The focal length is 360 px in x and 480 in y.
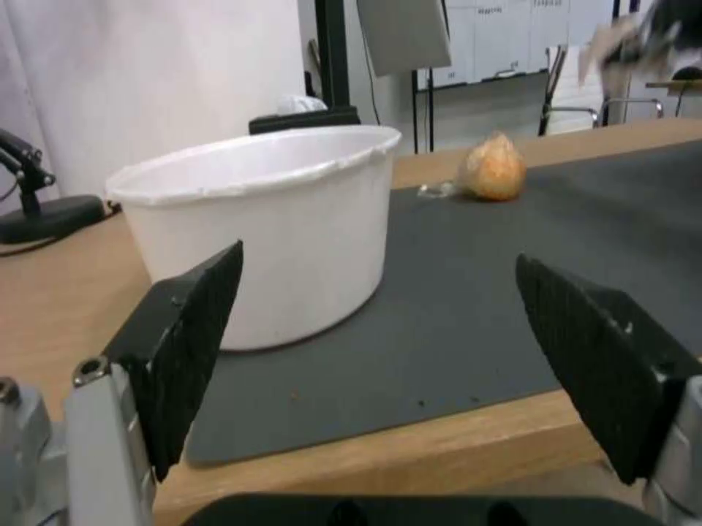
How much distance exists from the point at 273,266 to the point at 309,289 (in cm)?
2.8

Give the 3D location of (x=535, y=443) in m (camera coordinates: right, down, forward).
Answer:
(0.091, 0.067, 0.173)

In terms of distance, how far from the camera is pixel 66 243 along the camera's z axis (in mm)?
511

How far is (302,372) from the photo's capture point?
221mm

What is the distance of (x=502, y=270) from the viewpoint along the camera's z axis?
29.6 cm

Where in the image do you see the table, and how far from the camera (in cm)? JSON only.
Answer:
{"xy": [58, 293], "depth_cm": 36.9}

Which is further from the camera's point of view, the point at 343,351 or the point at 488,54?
the point at 488,54

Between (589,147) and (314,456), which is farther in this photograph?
(589,147)

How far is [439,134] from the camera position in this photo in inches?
120.53

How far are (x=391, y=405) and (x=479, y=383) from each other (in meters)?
0.050

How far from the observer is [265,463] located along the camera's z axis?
174mm

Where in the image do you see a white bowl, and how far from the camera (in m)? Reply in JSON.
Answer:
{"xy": [271, 218], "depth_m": 0.202}

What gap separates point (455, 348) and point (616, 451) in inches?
5.65

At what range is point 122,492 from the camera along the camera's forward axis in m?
0.054

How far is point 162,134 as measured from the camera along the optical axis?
0.741m

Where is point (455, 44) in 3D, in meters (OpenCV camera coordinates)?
(0.816, -1.271, 2.733)

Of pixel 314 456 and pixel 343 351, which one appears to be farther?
pixel 343 351

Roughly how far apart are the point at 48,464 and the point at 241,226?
0.456ft

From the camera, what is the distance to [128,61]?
0.700 meters
